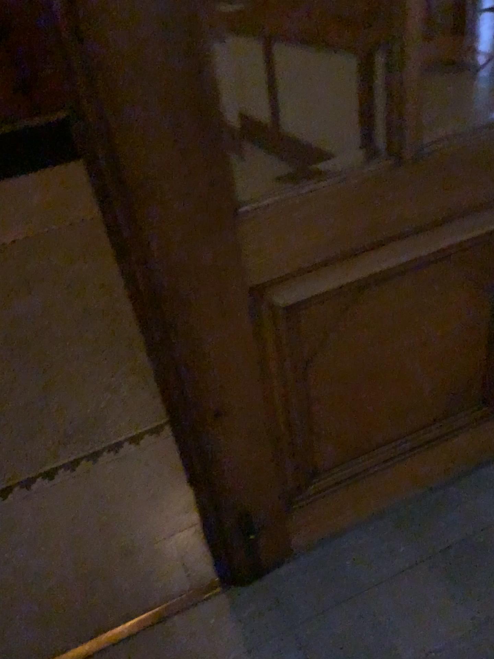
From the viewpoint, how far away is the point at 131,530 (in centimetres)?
170

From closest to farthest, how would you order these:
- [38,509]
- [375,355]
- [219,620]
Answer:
[375,355] < [219,620] < [38,509]

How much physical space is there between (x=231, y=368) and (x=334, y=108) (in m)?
2.72

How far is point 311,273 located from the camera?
1.08 m

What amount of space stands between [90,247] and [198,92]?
2.88 m

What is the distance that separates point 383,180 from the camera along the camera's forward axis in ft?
3.37

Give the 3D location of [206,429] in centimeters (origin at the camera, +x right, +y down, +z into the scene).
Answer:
(-9, 23, 117)

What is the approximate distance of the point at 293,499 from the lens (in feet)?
4.66

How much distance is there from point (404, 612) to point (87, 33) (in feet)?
4.70

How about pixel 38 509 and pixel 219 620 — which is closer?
pixel 219 620

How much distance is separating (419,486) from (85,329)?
1760 mm

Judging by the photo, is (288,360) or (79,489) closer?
(288,360)

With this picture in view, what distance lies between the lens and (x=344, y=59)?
10.3ft

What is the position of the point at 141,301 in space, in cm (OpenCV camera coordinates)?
(-18, -4, 96)

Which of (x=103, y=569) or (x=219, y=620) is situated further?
(x=103, y=569)

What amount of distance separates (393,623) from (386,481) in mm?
354

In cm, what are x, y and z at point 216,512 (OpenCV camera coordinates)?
(-7, 47, 134)

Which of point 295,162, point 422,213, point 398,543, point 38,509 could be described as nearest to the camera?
point 422,213

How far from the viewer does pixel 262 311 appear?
1.08 m

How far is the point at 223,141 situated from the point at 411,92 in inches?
16.3

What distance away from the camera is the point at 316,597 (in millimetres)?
1444

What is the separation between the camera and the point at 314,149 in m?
3.75

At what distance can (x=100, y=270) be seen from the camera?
127 inches
